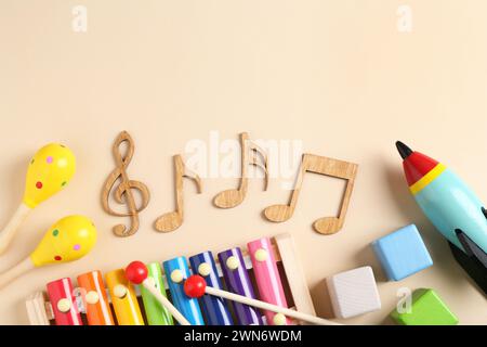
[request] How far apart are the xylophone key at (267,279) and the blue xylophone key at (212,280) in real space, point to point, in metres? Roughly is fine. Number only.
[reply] 0.05
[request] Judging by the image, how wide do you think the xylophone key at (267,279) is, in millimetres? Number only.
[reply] 20
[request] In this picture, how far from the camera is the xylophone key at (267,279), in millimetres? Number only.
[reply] 738
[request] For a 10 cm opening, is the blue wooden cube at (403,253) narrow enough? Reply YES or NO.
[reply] YES
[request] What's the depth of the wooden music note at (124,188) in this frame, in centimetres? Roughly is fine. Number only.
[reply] 75
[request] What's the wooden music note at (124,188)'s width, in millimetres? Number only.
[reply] 37
